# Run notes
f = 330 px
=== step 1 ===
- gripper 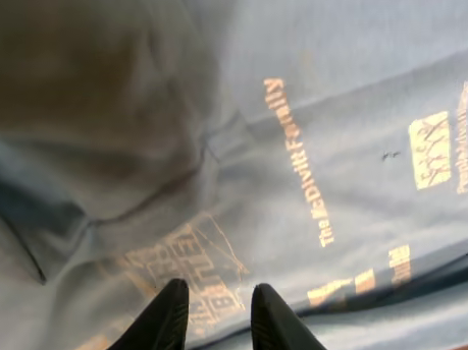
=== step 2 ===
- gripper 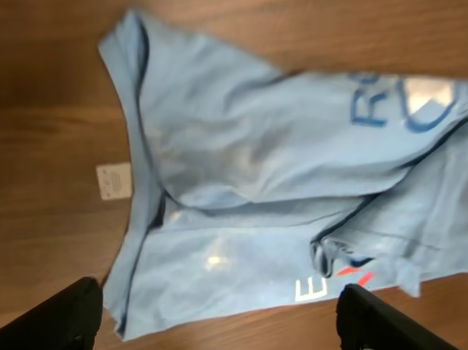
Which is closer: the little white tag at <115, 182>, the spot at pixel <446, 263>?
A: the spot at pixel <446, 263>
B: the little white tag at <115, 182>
B: the little white tag at <115, 182>
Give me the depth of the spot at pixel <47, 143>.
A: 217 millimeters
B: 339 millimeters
A: 217 millimeters
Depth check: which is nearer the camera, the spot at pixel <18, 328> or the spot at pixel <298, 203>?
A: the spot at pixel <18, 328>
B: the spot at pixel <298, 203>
A: the spot at pixel <18, 328>
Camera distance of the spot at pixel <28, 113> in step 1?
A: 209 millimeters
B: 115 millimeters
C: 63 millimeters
B: 115 millimeters
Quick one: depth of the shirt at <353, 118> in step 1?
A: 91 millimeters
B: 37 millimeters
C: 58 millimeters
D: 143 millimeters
D: 143 millimeters
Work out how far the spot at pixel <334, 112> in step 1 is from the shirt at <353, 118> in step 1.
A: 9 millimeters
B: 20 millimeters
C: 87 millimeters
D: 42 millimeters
A: 9 millimeters
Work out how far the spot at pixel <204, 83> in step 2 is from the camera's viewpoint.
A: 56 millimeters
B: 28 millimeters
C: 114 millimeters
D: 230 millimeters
D: 230 millimeters
